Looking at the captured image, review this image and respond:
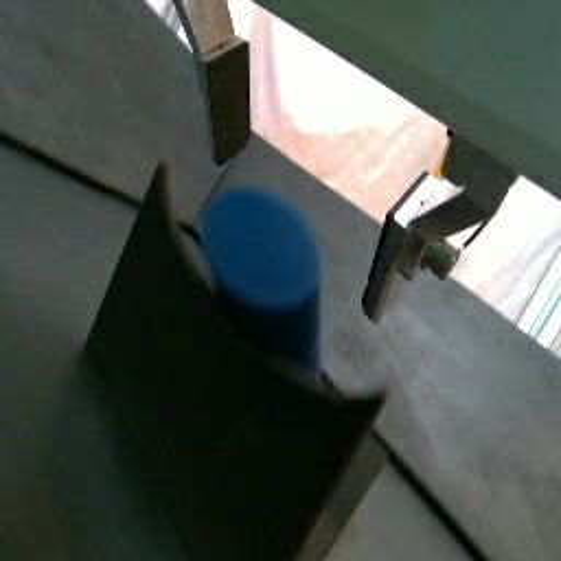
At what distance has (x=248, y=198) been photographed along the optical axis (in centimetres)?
13.6

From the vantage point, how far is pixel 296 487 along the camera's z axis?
0.102m

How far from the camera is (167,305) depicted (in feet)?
0.453

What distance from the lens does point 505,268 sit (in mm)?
474

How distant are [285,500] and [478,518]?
0.805 feet

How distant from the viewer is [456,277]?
501 mm

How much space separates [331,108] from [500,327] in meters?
0.398

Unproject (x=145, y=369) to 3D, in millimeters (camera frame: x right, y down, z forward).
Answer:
(-53, 27, 141)

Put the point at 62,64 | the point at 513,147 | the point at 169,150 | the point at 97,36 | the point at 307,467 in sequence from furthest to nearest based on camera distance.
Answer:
the point at 169,150, the point at 97,36, the point at 62,64, the point at 307,467, the point at 513,147

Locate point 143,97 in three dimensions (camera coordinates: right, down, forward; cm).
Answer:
(-15.5, -16.6, 40.6)

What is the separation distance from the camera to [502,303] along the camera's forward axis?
46.9 centimetres

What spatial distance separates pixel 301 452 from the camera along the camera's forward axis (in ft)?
0.336

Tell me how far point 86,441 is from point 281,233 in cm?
9.1

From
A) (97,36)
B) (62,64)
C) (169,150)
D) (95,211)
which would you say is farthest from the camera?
(169,150)

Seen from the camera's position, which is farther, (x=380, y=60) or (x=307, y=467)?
(x=307, y=467)

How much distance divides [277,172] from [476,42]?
475 mm

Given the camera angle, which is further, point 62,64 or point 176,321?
point 62,64

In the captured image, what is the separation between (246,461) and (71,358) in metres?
0.092

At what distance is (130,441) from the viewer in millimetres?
137

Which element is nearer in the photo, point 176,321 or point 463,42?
point 463,42

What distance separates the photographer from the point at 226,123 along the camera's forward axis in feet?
0.477

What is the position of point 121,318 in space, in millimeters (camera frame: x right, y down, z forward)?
(-68, 12, 153)

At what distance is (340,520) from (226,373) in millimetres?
96
